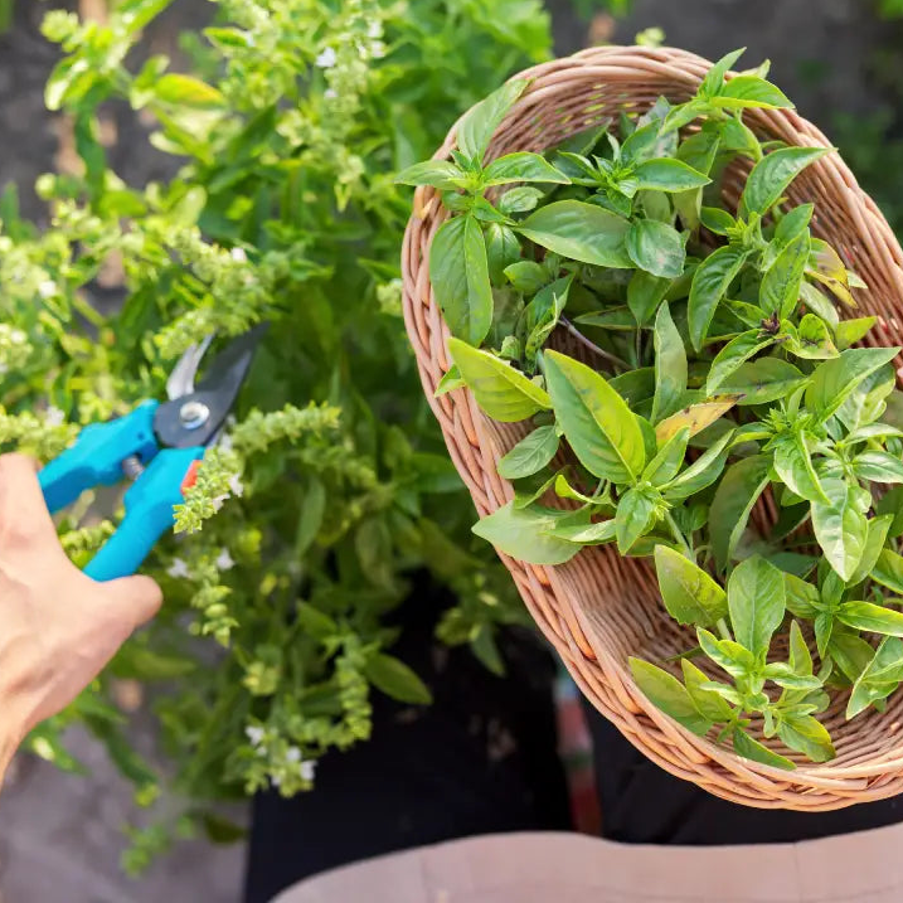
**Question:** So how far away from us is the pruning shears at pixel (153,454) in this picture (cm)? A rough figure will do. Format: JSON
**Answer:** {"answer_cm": 71}

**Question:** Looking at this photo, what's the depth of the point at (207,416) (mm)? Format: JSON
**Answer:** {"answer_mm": 691}

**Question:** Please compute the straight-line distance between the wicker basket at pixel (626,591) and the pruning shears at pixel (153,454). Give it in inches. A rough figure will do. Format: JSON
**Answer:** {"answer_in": 9}

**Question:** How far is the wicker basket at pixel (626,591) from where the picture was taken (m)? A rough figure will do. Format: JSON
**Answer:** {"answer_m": 0.67}

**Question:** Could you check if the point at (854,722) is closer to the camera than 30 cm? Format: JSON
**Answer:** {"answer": false}

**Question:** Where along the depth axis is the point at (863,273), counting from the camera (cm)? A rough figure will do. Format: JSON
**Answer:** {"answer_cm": 68}

